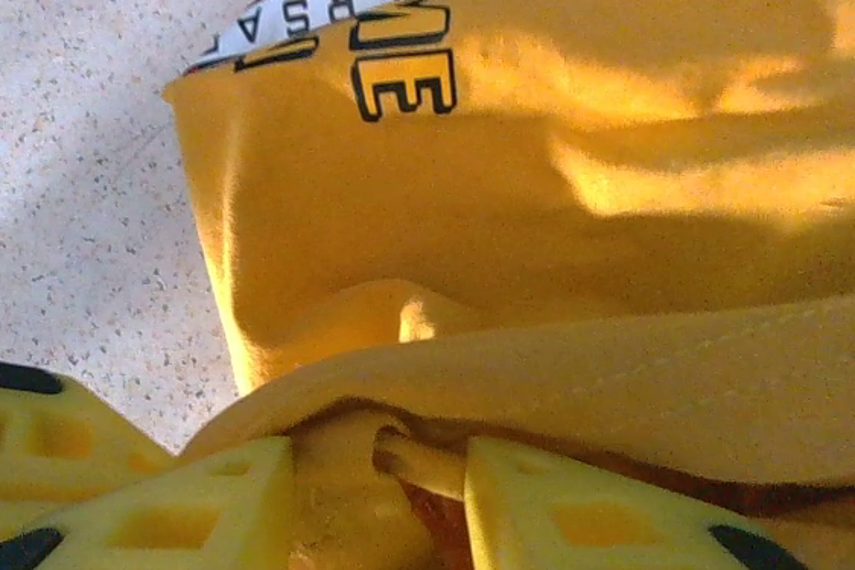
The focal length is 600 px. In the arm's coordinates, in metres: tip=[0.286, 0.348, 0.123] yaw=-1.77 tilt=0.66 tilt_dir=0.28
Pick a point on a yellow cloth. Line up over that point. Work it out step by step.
Yellow cloth: pixel (606, 207)
Spot straight below the gripper: (379, 465)
Offset right in the picture: about 0.037 m
Offset up in the picture: about 0.049 m
Picture right, in the arm's axes = (cos(yaw), sin(yaw)) = (cos(-1.77), sin(-1.77)) = (-0.198, -0.980)
Picture up, in the arm's axes = (-sin(yaw), cos(yaw)) = (0.980, -0.198)
Move = offset right * picture right + offset up * picture up = 0.037 * (-0.198, -0.980) + 0.049 * (0.980, -0.198) = (0.041, -0.046) m
Goal = tip + move = (0.286, 0.348) + (0.041, -0.046) = (0.327, 0.302) m
Distance to move = sqrt(0.041^2 + (-0.046)^2) = 0.062 m
Lined up before the move (within 0.02 m)? 0.062 >= 0.02, so no
